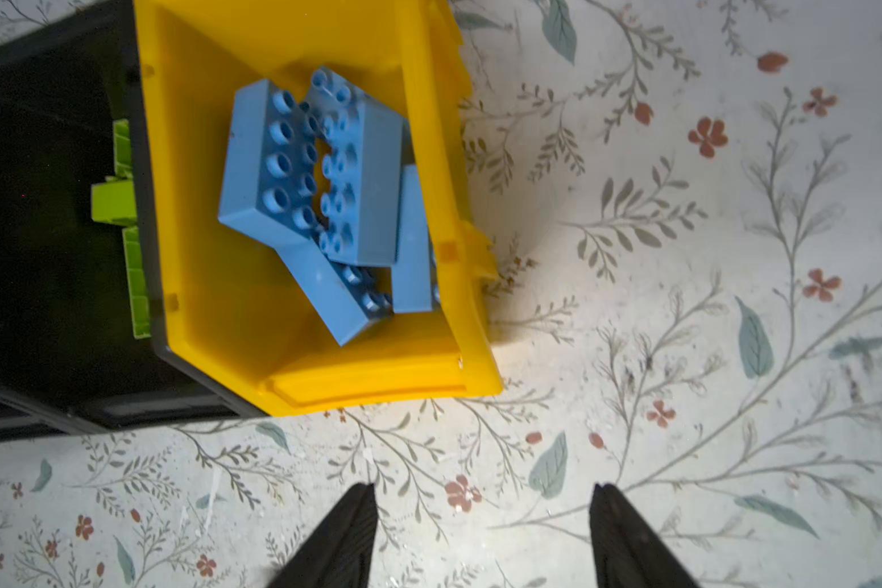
Relative to the blue brick seen at (361, 125), the gripper is on the right.
In this shot, the vertical image direction of the yellow bin seen at (240, 19) with respect to the blue brick seen at (361, 125) is up.
As viewed by the camera, the yellow bin seen at (240, 19) sits, relative to the gripper fingers, on the left.
